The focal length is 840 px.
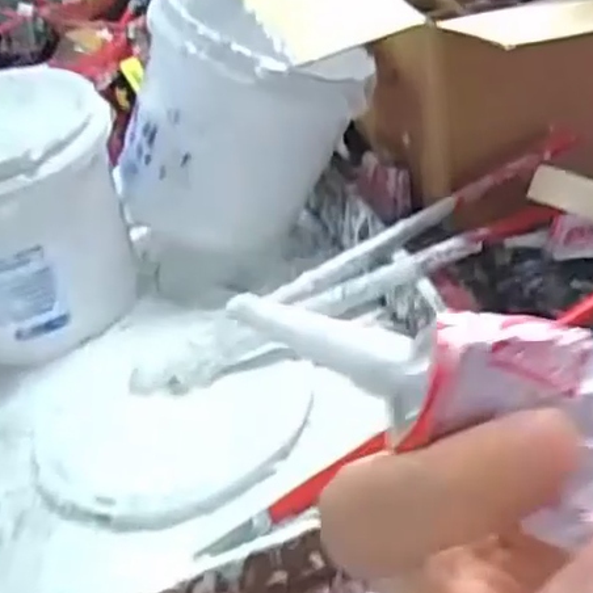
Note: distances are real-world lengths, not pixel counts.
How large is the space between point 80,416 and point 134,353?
0.043m

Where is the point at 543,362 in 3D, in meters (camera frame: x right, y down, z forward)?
(0.041, 0.011, 0.136)

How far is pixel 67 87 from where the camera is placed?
0.475 m

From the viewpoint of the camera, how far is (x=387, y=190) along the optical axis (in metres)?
0.510

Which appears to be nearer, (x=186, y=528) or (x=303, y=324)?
(x=303, y=324)

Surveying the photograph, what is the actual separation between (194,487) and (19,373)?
0.447 feet

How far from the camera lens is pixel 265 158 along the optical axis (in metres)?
0.448

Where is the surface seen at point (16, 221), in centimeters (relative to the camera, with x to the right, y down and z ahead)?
(-12.8, -3.7, 41.8)

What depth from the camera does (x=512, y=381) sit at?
137 mm

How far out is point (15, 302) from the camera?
44.7 cm

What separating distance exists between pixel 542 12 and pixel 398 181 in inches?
5.65

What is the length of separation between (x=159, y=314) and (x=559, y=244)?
8.82 inches

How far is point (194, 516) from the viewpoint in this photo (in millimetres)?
374

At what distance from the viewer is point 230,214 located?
1.545 feet

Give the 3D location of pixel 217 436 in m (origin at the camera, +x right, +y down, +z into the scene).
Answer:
(-0.034, 0.062, 0.406)

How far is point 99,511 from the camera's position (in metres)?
0.383

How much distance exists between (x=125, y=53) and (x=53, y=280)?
0.698ft

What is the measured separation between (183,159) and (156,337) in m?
0.094

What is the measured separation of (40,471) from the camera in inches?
15.96
